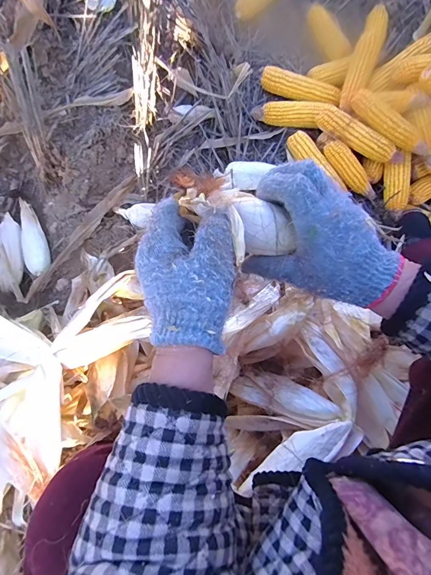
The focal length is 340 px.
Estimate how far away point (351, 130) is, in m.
0.781
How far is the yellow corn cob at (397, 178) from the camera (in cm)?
81.2
